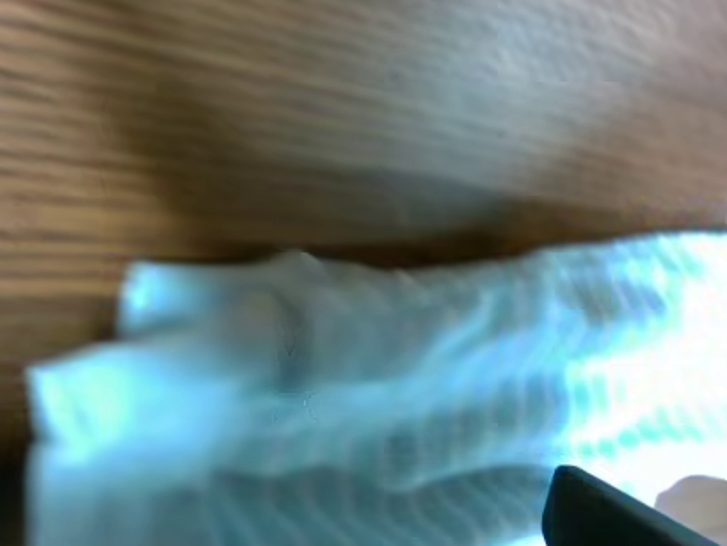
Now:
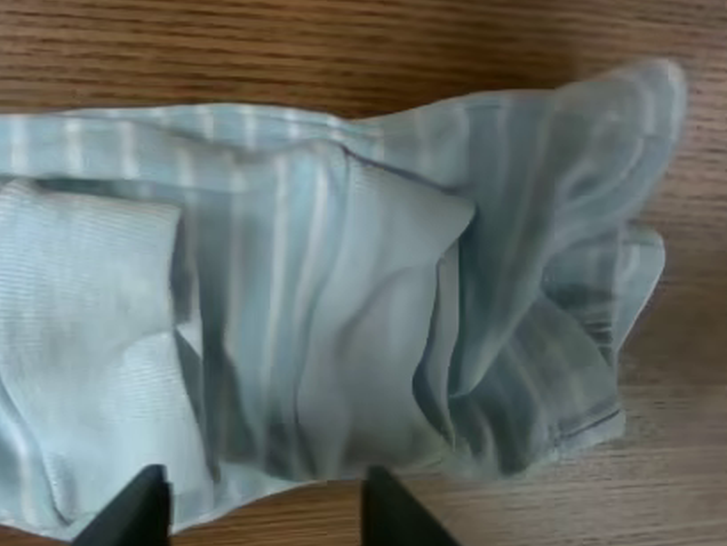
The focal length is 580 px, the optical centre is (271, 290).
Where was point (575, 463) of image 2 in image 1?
hidden
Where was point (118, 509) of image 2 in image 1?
on the gripper
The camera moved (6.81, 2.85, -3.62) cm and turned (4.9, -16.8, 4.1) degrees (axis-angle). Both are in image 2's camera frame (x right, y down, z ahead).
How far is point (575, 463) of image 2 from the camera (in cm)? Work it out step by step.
Same point in image 1: hidden, so can't triangulate
Depth by eye ≈ 19.6 cm
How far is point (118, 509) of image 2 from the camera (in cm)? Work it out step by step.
Same point in image 1: it moves with the camera, so can't triangulate
Depth by eye ≈ 7.6 cm
